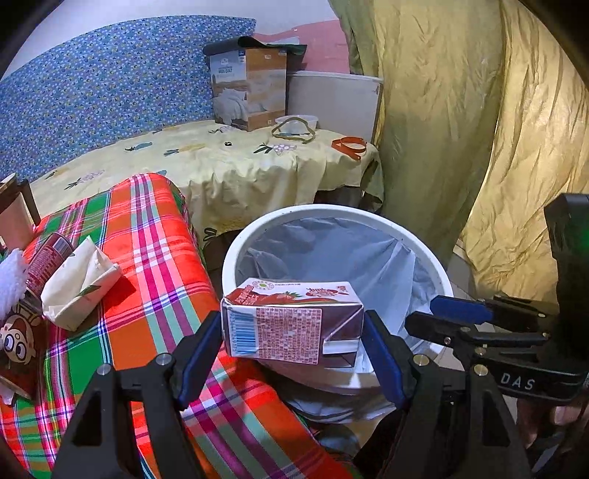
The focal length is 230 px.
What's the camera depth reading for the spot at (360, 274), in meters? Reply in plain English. The spot at (360, 274) sits about 0.315 meters away.
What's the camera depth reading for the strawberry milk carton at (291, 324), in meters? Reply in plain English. The strawberry milk carton at (291, 324) sits about 0.103 meters away.
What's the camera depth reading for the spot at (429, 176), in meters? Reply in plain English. The spot at (429, 176) sits about 0.752 meters away.
